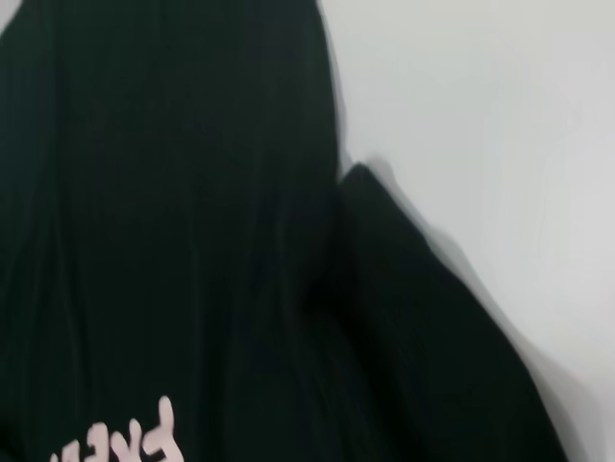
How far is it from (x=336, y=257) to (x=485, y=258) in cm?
6.9

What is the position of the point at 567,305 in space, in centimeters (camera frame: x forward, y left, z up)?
(20.2, -8.7, -2.5)

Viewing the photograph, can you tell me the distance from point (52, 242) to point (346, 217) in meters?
0.321

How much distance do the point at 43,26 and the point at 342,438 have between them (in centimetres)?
50.0

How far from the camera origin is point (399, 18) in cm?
27.0

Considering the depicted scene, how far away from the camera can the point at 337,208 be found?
0.272 m

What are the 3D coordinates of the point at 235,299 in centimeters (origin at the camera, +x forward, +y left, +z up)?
(31.6, 4.2, -3.7)

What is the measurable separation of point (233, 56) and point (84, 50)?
0.207 m

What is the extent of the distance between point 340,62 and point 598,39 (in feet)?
0.404

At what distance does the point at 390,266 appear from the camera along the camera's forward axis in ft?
0.817

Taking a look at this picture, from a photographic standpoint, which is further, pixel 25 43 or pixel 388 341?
pixel 25 43

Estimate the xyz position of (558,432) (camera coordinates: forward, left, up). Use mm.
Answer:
(199, -83, -68)

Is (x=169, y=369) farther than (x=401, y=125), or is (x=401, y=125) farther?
(x=169, y=369)

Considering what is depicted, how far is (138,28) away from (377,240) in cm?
28.2

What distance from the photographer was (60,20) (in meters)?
0.533

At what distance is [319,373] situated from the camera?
0.254 meters

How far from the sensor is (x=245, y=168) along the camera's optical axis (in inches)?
12.85

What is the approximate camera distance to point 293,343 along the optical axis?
10.45 inches

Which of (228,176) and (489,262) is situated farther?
(228,176)

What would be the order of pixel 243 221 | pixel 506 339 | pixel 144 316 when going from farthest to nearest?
pixel 144 316 → pixel 243 221 → pixel 506 339

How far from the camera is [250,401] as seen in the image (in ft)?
0.974

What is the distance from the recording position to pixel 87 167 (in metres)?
0.460

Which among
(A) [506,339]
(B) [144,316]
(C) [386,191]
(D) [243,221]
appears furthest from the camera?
(B) [144,316]
